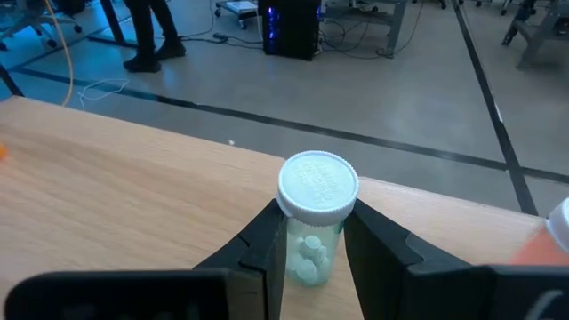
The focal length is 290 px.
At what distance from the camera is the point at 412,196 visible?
0.169 metres

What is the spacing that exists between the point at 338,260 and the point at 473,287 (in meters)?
0.104

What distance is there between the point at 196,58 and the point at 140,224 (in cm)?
273.4

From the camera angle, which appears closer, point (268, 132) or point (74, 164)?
point (74, 164)

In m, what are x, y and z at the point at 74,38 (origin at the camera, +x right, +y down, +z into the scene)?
(-2.150, -1.203, 2.830)

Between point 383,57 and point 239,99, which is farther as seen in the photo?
point 383,57

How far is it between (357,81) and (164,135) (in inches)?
90.14

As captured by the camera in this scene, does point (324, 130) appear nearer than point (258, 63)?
Yes

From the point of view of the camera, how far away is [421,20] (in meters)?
3.416

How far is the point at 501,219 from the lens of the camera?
0.521 feet

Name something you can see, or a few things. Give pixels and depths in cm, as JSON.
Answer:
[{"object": "shelf", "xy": [134, 213], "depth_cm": 15.6}, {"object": "teal-green bottle", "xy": [313, 232], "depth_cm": 9.5}]

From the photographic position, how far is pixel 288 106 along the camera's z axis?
2.045 meters

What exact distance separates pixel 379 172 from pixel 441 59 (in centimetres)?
173.8

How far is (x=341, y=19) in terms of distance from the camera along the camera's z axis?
3.005 metres

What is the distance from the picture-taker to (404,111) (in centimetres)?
202.1

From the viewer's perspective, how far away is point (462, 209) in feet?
0.536

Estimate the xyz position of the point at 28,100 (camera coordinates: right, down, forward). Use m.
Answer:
(-0.215, -0.048, 0.234)

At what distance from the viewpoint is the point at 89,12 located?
3309mm
